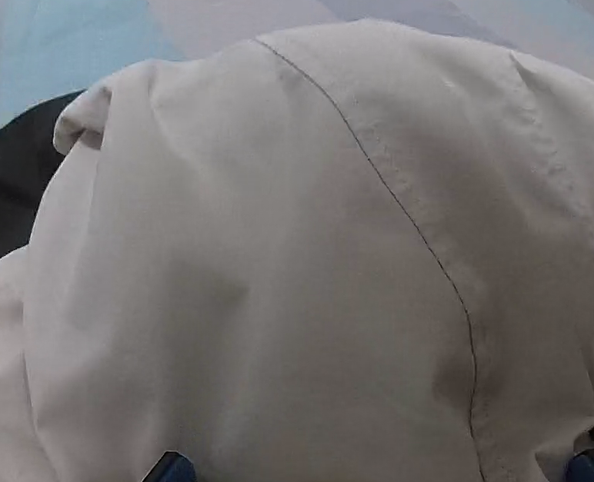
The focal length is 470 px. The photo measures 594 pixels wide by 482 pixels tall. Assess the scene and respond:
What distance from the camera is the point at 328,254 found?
11.4cm

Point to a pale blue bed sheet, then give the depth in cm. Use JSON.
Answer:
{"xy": [91, 6], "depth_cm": 39.6}

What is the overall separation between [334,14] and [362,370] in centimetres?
37.2

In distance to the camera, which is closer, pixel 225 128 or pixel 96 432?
pixel 96 432

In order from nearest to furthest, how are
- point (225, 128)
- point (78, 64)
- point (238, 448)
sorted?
point (238, 448)
point (225, 128)
point (78, 64)

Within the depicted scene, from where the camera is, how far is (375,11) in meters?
0.406

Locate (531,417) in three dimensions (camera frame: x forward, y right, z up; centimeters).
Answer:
(10.8, 6.1, -4.5)

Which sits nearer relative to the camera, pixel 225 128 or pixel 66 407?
pixel 66 407

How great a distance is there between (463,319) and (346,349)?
0.101 ft

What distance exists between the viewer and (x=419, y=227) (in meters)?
0.117

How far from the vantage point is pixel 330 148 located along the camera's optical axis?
0.124 m

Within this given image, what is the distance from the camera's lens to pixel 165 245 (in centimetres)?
12.0

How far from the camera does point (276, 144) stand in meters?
0.130

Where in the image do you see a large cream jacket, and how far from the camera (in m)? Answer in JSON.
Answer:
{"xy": [307, 290], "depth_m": 0.111}

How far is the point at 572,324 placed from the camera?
0.118 meters

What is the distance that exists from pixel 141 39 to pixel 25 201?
8.74 inches

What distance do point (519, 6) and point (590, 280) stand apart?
501 millimetres

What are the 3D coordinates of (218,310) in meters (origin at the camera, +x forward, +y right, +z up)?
(0.114, -0.019, -0.016)

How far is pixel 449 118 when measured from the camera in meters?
0.130
